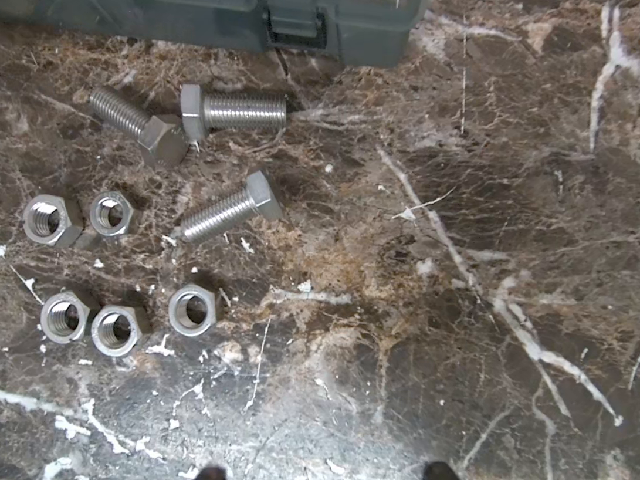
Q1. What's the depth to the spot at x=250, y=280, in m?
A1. The camera sees the spot at x=250, y=280 at a depth of 0.206 m.

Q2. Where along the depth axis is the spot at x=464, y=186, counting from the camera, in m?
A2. The distance from the camera to the spot at x=464, y=186 is 0.203 m.

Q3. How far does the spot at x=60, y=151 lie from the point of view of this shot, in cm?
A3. Measured from the camera, the spot at x=60, y=151 is 21.7 cm away.

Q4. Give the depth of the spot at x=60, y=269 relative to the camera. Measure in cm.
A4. Relative to the camera, the spot at x=60, y=269 sits at a depth of 21.2 cm.

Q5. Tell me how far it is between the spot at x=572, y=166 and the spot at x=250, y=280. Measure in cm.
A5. The actual distance between the spot at x=572, y=166 and the spot at x=250, y=280 is close to 17.2 cm.

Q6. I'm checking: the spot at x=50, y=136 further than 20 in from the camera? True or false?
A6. False.

